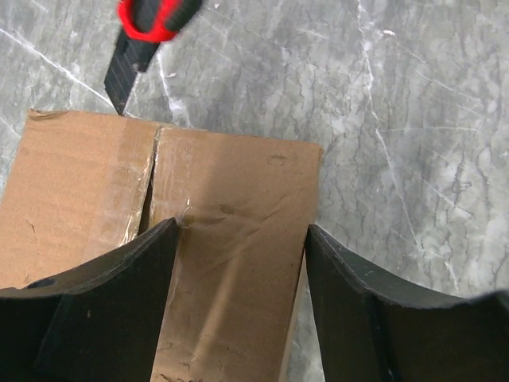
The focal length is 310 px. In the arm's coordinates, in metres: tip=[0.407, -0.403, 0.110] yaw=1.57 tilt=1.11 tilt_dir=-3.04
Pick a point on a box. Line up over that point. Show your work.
Box: at (241, 192)
Going straight down, the gripper lands at: (241, 230)
Error right in the picture ~ 0.002 m
Error up in the picture ~ 0.016 m
Picture right, in the arm's axes = (cos(yaw), sin(yaw)) = (cos(1.57), sin(1.57)) = (0.001, 1.000)
Picture up, in the arm's axes = (-sin(yaw), cos(yaw)) = (-1.000, 0.001)
Move = error right * picture right + error up * picture up = 0.002 * (0.001, 1.000) + 0.016 * (-1.000, 0.001) = (-0.016, 0.002) m
Goal = tip + move = (0.407, -0.403) + (-0.016, 0.002) = (0.391, -0.401) m
Distance to move = sqrt((-0.016)**2 + 0.002**2) = 0.016 m
Lined up to begin with (within 0.02 m)? 0.016 < 0.02, so yes
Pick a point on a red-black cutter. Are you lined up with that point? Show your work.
Red-black cutter: at (151, 21)
Going straight down, the gripper lands at: (241, 230)
Error right in the picture ~ -0.029 m
Error up in the picture ~ 0.082 m
Picture right, in the arm's axes = (cos(yaw), sin(yaw)) = (cos(1.57), sin(1.57)) = (0.001, 1.000)
Picture up, in the arm's axes = (-sin(yaw), cos(yaw)) = (-1.000, 0.001)
Move = error right * picture right + error up * picture up = -0.029 * (0.001, 1.000) + 0.082 * (-1.000, 0.001) = (-0.082, -0.029) m
Goal = tip + move = (0.407, -0.403) + (-0.082, -0.029) = (0.325, -0.432) m
Distance to move = sqrt((-0.082)**2 + (-0.029)**2) = 0.087 m
Lined up (within 0.02 m)? 0.087 >= 0.02, so no
